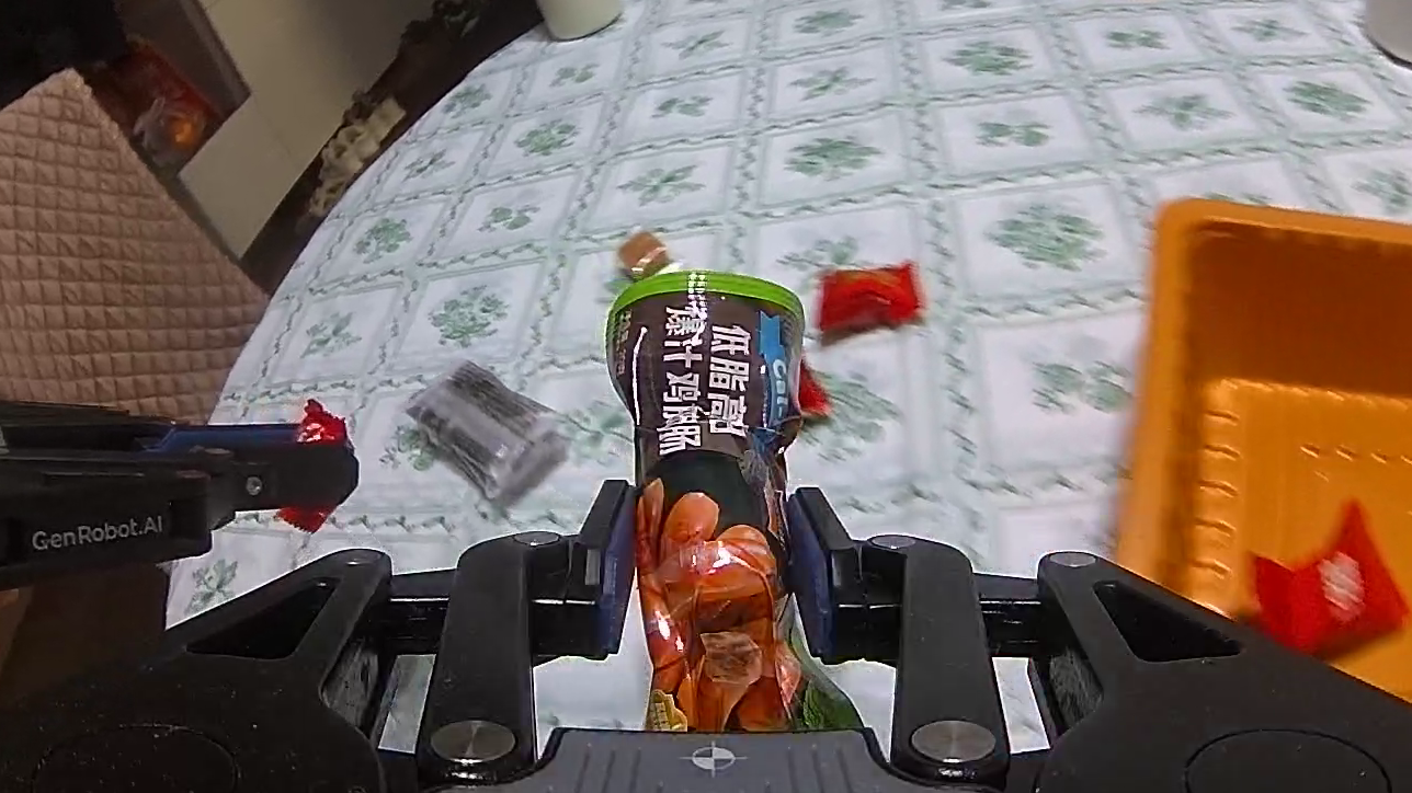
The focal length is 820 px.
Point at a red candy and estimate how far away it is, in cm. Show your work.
Position in the image: (856, 299)
Opposite edges: (819, 304), (919, 291)
Span in the image = sqrt((919 - 819)^2 + (304 - 291)^2) = 101 px
Physical span ≈ 4.4 cm
Depth = focal length * physical span / span in the image = 820 * 4.4 / 101 = 35.7 cm
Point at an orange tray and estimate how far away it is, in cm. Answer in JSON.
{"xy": [1411, 374], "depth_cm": 22.8}
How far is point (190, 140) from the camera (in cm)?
191.0
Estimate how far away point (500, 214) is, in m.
0.507
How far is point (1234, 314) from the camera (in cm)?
25.9
